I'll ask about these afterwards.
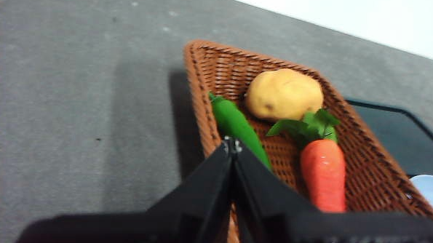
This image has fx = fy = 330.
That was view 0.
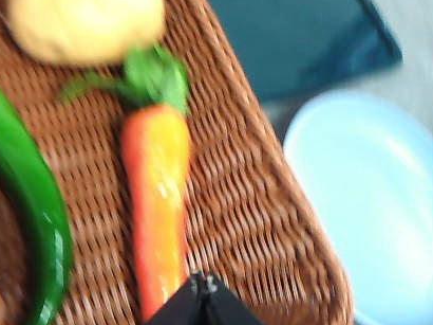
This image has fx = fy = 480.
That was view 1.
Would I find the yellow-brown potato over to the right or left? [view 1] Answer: Left
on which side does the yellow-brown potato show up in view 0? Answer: Right
